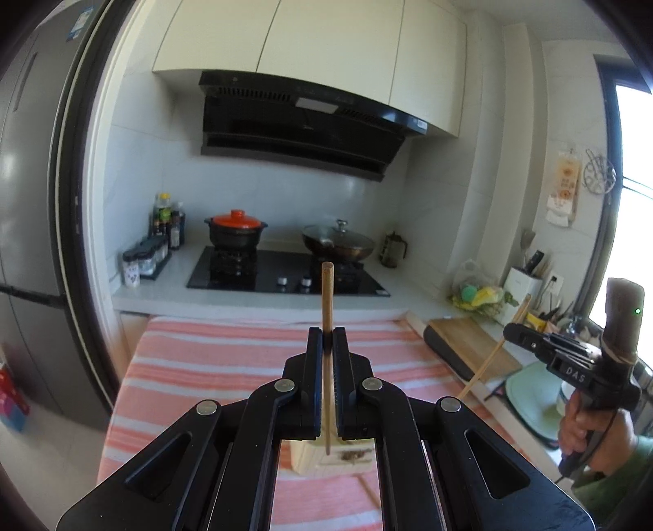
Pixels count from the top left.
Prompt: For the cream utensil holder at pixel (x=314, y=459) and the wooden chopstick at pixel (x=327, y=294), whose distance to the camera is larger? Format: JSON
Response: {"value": "cream utensil holder"}

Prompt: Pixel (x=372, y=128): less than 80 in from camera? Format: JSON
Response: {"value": true}

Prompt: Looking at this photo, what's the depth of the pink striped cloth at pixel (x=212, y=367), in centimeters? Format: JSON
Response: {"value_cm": 51.7}

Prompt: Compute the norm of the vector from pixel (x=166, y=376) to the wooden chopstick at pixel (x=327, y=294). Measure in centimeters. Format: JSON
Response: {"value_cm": 51.1}

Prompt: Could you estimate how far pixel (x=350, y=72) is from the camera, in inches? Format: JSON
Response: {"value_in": 27.0}

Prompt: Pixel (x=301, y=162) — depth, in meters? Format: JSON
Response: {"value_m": 1.065}

